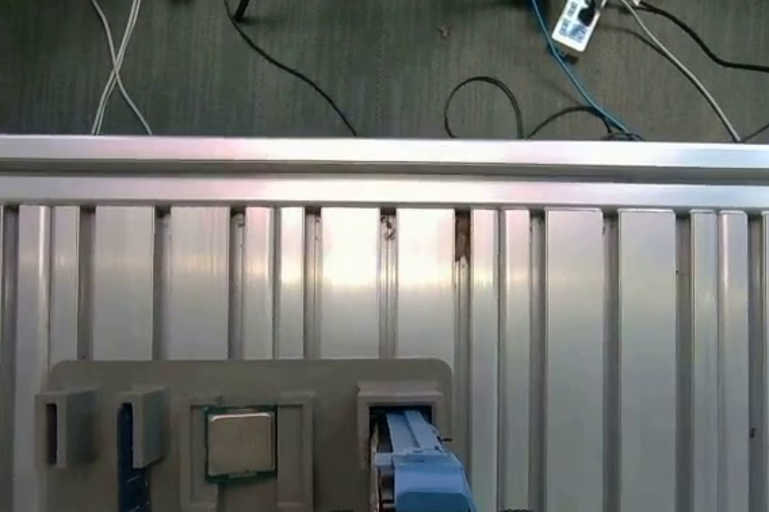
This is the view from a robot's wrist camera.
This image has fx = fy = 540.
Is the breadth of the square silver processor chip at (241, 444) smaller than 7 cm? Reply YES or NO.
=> YES
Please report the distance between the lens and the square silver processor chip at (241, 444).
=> around 10.4 in
